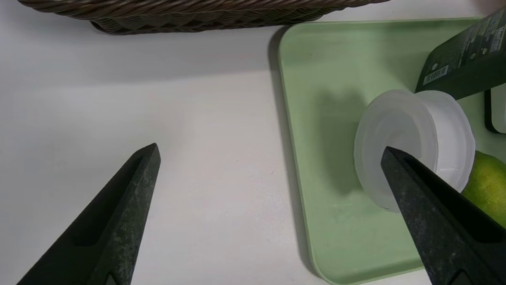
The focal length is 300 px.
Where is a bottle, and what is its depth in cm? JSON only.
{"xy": [491, 55], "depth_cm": 24.9}
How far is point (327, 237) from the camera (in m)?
0.298
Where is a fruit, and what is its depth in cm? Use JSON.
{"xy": [493, 191], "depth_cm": 27.1}
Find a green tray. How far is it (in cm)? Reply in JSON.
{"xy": [349, 61], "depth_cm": 32.7}
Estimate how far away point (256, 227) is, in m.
0.288
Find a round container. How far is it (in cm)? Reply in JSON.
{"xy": [417, 122], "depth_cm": 23.0}
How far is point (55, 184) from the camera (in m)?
0.262
